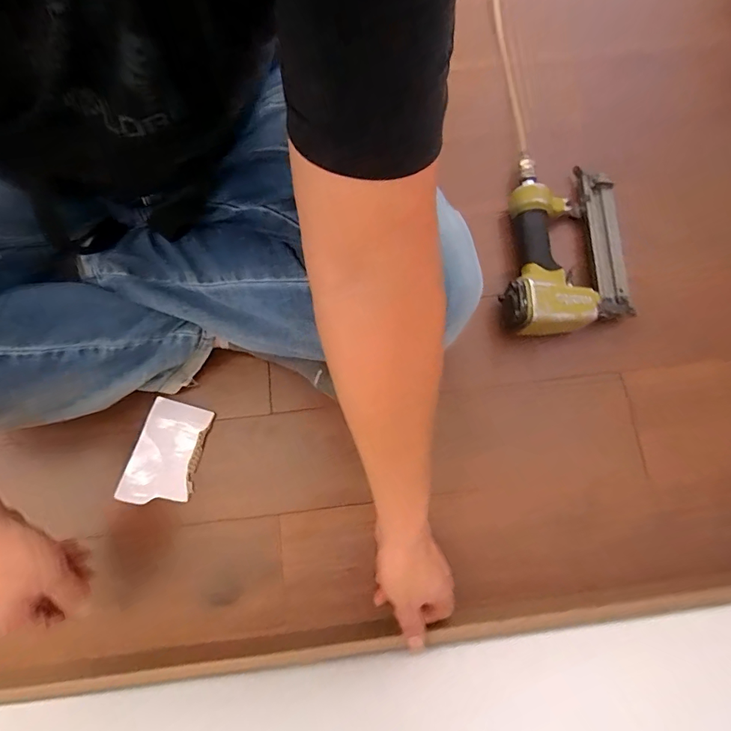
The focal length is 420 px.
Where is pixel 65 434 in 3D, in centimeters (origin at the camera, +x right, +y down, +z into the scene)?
(-37.9, 8.7, 53.1)

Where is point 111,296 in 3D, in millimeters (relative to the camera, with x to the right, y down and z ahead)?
(-279, -76, 461)

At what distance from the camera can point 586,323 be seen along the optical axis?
20.34 inches

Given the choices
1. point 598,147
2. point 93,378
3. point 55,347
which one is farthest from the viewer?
point 598,147

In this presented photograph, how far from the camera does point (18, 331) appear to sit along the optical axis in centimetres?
40.5

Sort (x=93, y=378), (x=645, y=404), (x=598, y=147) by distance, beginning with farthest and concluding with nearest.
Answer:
(x=598, y=147), (x=645, y=404), (x=93, y=378)

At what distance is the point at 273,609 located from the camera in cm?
48.5

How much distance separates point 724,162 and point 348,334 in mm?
819

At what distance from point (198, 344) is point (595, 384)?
0.49 m

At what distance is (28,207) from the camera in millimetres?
433

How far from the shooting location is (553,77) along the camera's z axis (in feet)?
3.31

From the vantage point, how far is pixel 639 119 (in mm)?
877

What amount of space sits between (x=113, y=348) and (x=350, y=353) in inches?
11.63

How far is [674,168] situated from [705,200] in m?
0.10

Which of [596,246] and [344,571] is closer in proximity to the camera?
[344,571]

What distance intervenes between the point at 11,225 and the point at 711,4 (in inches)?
45.62

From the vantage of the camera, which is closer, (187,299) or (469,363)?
(187,299)

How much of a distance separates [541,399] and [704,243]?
477mm

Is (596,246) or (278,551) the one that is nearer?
(278,551)

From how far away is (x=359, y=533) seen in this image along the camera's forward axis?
0.49 meters

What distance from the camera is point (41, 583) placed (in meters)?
0.37

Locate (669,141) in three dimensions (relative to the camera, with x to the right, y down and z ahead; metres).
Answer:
(0.585, -0.431, 0.807)

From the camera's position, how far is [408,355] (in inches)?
11.73
